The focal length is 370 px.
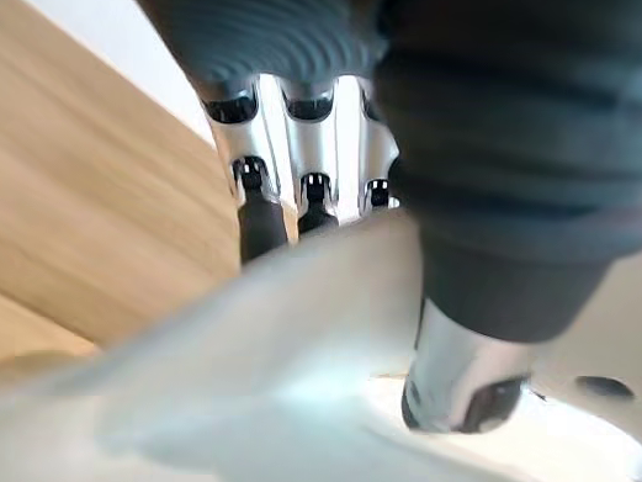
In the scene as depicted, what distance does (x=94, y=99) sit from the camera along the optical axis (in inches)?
4.77

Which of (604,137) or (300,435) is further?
(300,435)

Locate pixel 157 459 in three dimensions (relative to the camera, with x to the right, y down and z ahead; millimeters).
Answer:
(-37, 49, 82)

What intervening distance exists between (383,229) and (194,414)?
6.4cm

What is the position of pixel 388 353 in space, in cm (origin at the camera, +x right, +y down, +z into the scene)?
(1.5, 2.5, 8.1)

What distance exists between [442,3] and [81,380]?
95mm

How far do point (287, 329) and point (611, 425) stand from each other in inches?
2.86

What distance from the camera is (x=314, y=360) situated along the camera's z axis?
0.083 meters

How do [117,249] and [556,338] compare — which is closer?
[556,338]

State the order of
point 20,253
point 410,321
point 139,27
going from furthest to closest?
point 139,27, point 20,253, point 410,321

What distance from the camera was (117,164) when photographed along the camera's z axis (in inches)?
4.82

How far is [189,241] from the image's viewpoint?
129 millimetres

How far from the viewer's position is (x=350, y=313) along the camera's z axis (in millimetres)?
74

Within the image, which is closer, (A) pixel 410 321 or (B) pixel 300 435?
(A) pixel 410 321

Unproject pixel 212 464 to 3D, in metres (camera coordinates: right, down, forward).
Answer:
(-0.027, 0.056, 0.091)

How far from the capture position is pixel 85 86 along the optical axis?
0.120 m

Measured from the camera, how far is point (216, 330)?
0.078 meters

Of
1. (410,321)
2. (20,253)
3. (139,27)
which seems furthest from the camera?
(139,27)

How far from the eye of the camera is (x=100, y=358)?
0.085 m

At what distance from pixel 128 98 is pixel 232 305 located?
0.088 m

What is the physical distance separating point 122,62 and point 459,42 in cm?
12.3

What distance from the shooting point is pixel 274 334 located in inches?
3.12
